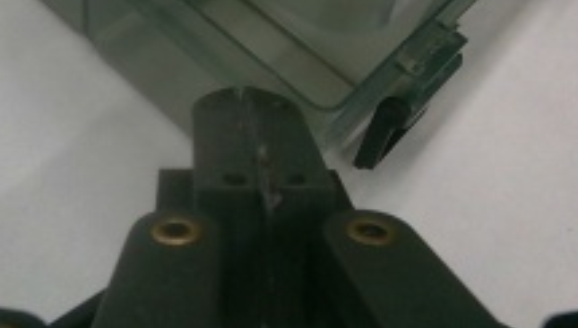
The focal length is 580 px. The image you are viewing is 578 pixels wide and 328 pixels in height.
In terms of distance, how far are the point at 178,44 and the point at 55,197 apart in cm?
4.6

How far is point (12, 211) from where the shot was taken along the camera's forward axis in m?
0.118

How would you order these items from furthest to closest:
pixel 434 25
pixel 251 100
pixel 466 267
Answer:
pixel 466 267 → pixel 434 25 → pixel 251 100

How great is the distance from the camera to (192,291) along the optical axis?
2.43 inches

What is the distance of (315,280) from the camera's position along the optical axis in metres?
0.076

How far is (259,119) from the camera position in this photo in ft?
0.290

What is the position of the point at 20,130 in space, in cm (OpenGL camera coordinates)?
(-6.2, 0.7, -12.7)

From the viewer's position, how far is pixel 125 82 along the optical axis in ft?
0.465

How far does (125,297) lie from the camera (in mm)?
60

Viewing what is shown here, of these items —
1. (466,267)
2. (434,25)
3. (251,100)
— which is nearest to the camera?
(251,100)

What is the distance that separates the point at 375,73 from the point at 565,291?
0.283 feet

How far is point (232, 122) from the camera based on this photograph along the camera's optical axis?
0.290ft

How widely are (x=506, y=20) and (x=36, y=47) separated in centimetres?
14.5

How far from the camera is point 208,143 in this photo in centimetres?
8.4

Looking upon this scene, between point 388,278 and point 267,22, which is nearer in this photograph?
point 388,278

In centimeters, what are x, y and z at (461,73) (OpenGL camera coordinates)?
(4.8, 2.6, -17.7)

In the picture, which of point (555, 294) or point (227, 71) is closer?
point (227, 71)

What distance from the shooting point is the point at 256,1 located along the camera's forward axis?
165 mm

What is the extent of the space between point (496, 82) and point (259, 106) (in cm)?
11.0

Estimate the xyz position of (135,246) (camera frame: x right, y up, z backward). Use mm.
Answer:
(-18, -10, -68)

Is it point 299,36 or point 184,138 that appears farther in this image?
point 299,36
